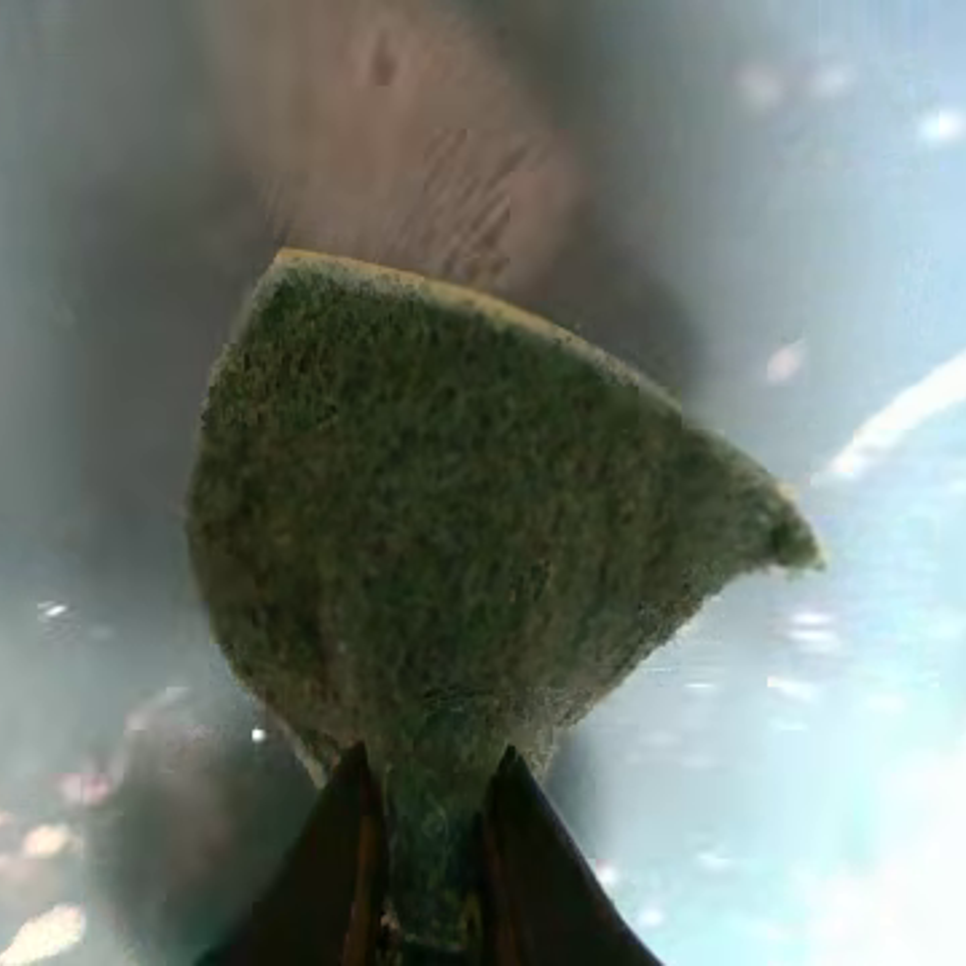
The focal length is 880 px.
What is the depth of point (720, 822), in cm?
13.1
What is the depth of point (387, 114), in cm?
10.9
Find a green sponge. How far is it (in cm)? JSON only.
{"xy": [473, 521], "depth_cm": 9.5}
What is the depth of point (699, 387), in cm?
11.9
